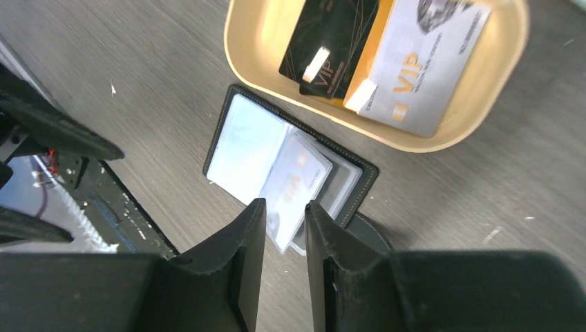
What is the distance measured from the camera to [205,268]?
6.7 cm

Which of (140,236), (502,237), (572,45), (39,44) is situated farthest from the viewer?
(39,44)

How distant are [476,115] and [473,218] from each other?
0.080 m

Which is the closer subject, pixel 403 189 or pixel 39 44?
pixel 403 189

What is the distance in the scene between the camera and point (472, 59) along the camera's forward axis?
0.187 m

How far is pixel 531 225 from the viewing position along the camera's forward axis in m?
0.194

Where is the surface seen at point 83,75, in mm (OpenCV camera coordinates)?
(-282, -130, 405)

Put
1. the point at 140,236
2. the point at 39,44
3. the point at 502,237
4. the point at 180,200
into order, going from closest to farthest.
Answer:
the point at 502,237 < the point at 180,200 < the point at 140,236 < the point at 39,44

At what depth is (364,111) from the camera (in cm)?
21.9

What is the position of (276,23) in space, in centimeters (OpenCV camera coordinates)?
(-1.1, -12.2, 24.7)

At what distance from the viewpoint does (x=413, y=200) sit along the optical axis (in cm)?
22.7

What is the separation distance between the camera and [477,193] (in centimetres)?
20.5

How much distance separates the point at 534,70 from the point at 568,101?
26 mm

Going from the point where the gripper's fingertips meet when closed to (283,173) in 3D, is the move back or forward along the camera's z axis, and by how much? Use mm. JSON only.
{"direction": "forward", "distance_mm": 107}

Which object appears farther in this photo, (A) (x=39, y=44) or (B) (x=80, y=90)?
(A) (x=39, y=44)

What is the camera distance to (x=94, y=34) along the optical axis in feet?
1.241

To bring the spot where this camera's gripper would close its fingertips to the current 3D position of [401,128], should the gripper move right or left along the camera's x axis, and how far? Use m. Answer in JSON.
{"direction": "right", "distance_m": 0.083}

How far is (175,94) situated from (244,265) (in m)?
0.291

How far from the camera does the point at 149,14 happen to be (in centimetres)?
32.5

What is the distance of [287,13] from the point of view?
24.1 cm

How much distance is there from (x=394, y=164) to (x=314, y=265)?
0.154 metres

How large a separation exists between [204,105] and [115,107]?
0.157 metres

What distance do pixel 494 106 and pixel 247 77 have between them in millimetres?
172

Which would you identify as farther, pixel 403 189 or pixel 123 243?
pixel 123 243

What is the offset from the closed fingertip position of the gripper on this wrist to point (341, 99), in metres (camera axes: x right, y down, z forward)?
(0.043, -0.072, 0.079)

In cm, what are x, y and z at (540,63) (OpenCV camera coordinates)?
(15.1, -6.3, 17.8)

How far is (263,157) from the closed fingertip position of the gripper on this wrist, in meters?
0.132
